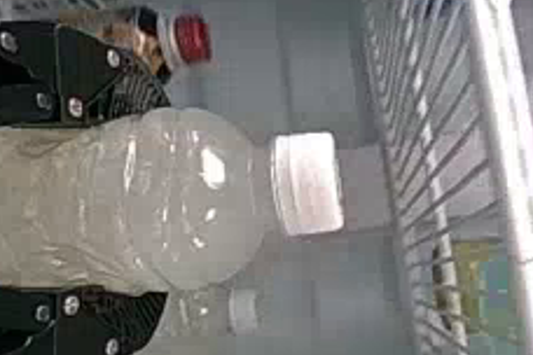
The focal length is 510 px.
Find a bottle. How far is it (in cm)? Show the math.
Location: (132, 206)
Edge pixels: (118, 119), (134, 293)
Span in pixels = √((134 − 118)² + (293 − 119)²) = 175 px
True span ≈ 4.9 cm
Depth = focal length × true span / span in pixels = 510 × 4.9 / 175 = 14.3 cm
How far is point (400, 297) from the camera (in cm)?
50.8
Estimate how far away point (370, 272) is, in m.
0.51
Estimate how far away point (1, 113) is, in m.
0.11
